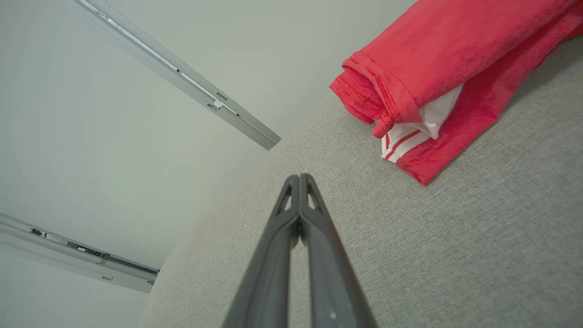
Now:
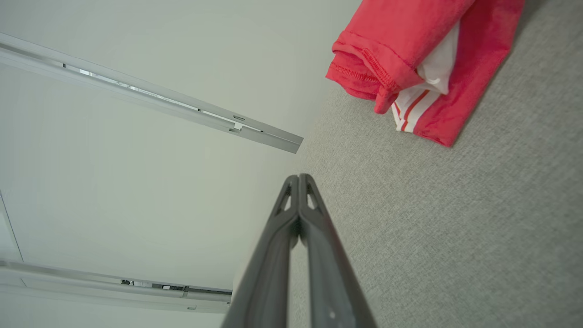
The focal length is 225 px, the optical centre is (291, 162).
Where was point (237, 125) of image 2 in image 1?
[216, 103]
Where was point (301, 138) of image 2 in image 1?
[278, 137]
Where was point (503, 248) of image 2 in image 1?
[449, 284]
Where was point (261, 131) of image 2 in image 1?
[238, 115]
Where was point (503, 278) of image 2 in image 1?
[443, 309]
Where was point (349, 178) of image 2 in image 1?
[322, 188]
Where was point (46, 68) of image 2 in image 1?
out of view
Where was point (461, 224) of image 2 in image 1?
[417, 255]
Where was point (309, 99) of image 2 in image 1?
[296, 103]
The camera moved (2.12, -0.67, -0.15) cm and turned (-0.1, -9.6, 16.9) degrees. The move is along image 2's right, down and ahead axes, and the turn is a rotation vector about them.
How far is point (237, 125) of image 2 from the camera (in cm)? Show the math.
Match in image 1: (216, 103)
Lens distortion: small
With the camera's turn undone = (216, 103) rotated by (0.1, 9.6, -16.9) degrees = (242, 123)
Disparity in x = 242 − 237 = 5 px, too small to triangulate
Depth ≈ 77.0 cm
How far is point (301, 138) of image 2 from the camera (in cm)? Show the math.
Match in image 1: (278, 137)
Lens distortion: small
With the camera's turn undone = (278, 137) rotated by (0.1, 9.6, -16.9) degrees = (308, 136)
Disparity in x = 308 − 301 = 7 px, too small to triangulate
Depth ≈ 81.6 cm
